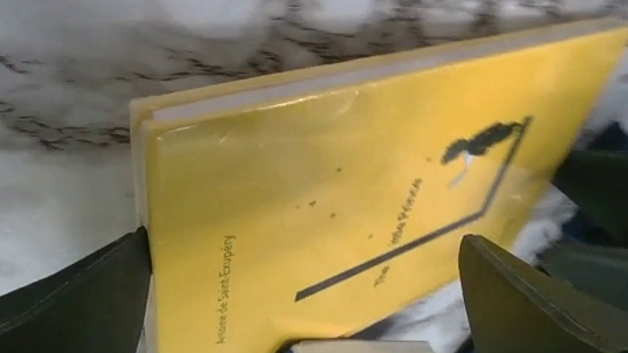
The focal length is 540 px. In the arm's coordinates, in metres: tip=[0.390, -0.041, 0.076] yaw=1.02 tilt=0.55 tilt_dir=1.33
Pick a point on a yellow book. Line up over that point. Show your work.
Yellow book: at (309, 199)
Where the gripper would land: (276, 204)
Gap right in the picture ≈ 0.012 m
Gap up in the picture ≈ -0.004 m
Picture right, in the arm's axes = (cos(yaw), sin(yaw)) = (cos(1.02), sin(1.02)) = (0.523, 0.852)
Picture up, in the arm's axes = (-sin(yaw), cos(yaw)) = (-0.852, 0.523)
Move = gap right · picture right + gap up · picture up = 0.012 · (0.523, 0.852) + (-0.004) · (-0.852, 0.523) = (0.010, 0.008) m
Goal = tip + move = (0.390, -0.041) + (0.010, 0.008) = (0.400, -0.033) m
Length of the move = √(0.010² + 0.008²) = 0.013 m
Lined up before moving (within 0.02 m)? 0.013 < 0.02, so yes
